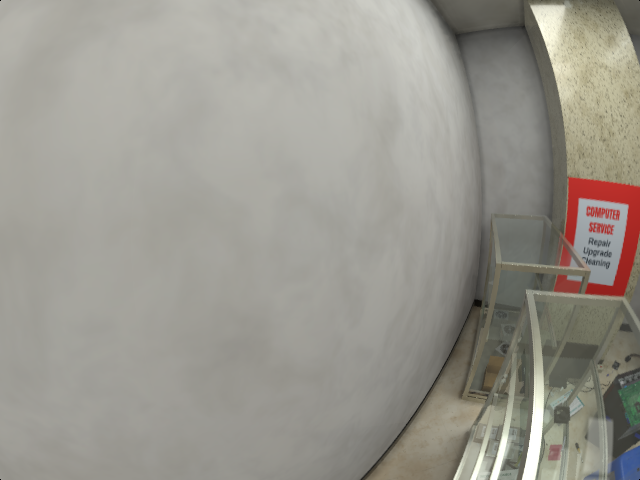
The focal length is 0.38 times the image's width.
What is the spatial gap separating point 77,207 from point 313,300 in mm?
363

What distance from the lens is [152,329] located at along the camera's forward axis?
0.216 metres

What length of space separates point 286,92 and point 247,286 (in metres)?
0.287

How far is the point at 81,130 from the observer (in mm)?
138

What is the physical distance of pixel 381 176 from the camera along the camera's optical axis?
0.510 meters

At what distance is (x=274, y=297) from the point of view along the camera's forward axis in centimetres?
33.9

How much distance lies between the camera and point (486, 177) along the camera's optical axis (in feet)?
5.437

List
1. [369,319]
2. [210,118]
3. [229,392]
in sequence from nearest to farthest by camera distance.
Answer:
[210,118] < [229,392] < [369,319]

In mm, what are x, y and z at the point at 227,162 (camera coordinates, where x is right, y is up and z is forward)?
(-113, 94, 268)

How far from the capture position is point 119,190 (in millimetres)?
182

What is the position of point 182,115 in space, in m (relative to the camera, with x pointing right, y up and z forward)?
(-0.156, 0.142, 0.217)

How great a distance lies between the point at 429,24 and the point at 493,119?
106.3 centimetres

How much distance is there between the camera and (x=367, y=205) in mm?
480

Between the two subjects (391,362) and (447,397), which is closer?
(391,362)

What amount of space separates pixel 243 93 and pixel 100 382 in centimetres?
40.6

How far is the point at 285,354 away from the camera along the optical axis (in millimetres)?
364

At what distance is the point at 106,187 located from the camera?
0.561 ft

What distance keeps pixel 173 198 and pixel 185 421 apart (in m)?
0.308

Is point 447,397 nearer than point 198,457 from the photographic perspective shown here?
No

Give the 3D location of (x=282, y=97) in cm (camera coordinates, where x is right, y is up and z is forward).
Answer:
(-5.5, 21.0, 30.9)

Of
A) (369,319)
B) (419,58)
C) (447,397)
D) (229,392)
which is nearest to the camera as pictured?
(229,392)

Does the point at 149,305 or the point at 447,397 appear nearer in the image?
the point at 149,305

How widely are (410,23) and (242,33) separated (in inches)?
32.60
